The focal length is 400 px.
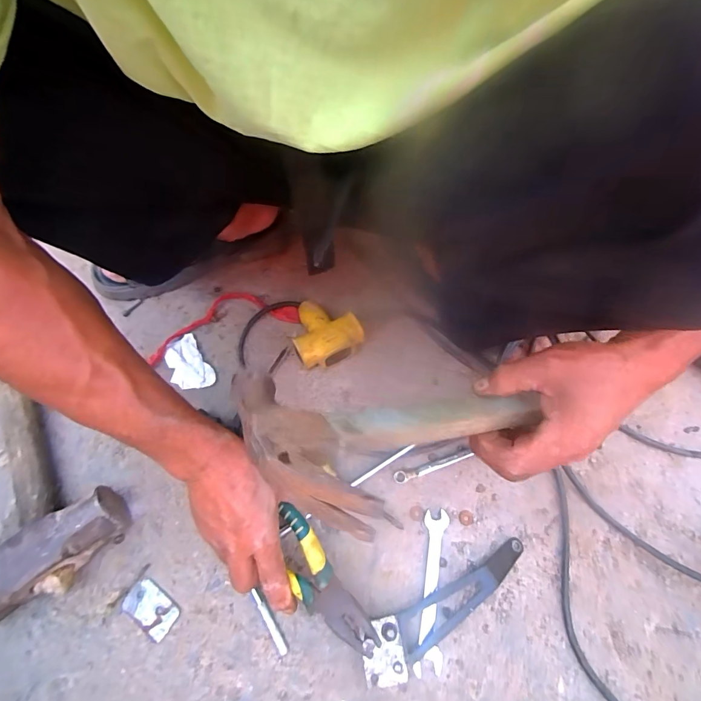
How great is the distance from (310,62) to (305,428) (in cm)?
19.6

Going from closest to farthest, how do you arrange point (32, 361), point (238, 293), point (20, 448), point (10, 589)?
point (32, 361), point (10, 589), point (20, 448), point (238, 293)

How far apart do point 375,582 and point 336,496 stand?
0.262 meters

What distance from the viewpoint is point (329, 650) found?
37.8cm

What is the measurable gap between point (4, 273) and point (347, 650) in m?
0.413

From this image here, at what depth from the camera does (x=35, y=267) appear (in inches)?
10.22

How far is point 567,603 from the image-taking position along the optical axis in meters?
0.393

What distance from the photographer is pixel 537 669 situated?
373 millimetres

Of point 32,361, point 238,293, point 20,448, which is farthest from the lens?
point 238,293

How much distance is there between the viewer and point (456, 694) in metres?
0.365

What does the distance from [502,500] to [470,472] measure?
0.140 feet

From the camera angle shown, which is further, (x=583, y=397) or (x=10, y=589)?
(x=10, y=589)

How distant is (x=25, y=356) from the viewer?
25.8cm

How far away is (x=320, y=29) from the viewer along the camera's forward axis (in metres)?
0.193

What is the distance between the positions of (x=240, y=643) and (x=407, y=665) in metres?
0.157

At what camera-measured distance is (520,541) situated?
422 mm

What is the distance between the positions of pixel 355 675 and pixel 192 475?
9.36 inches

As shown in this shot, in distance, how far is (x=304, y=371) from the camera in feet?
1.679

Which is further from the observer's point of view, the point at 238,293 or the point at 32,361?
the point at 238,293

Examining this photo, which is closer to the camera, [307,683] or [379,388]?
[307,683]

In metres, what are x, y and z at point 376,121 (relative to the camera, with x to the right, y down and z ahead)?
(0.015, -0.128, 0.226)

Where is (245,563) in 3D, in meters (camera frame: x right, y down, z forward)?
(-0.094, 0.192, 0.360)

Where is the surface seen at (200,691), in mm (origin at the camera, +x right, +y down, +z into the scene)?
(-137, 310, 364)
